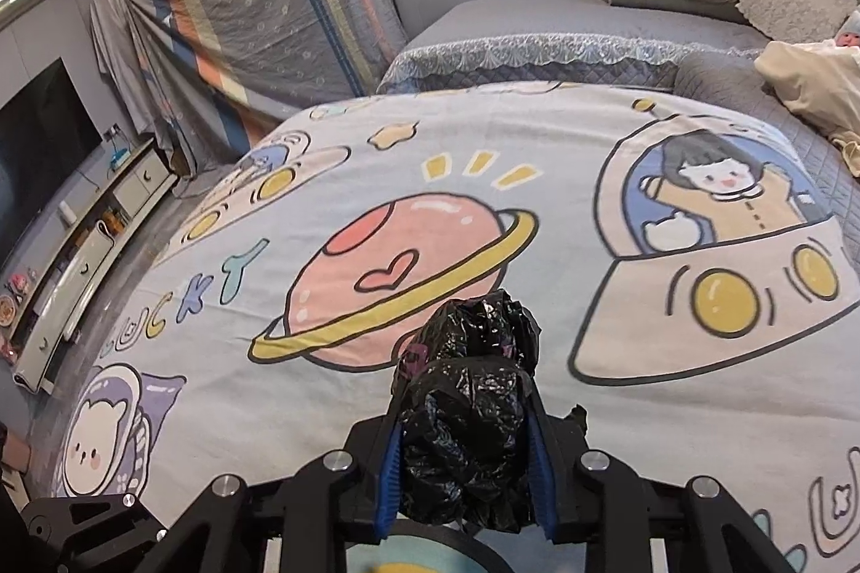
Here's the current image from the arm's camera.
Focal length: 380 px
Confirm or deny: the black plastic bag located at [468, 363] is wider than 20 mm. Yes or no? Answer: yes
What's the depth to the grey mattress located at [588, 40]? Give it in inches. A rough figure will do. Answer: 36 in
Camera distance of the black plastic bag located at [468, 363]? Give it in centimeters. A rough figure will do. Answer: 11 cm
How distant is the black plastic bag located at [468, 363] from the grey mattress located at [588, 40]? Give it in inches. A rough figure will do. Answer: 47 in
